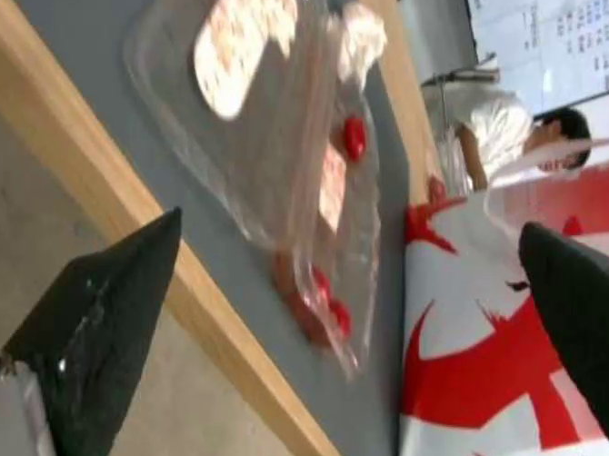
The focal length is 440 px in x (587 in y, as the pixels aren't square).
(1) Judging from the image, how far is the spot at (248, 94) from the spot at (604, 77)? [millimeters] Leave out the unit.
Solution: 3512
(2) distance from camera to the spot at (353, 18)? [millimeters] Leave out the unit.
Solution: 410
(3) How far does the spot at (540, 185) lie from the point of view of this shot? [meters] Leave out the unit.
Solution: 0.430
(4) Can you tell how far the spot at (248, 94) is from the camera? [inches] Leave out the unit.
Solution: 10.4
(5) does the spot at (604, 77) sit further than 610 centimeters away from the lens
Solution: no
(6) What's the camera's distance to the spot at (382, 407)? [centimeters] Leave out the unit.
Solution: 39.5
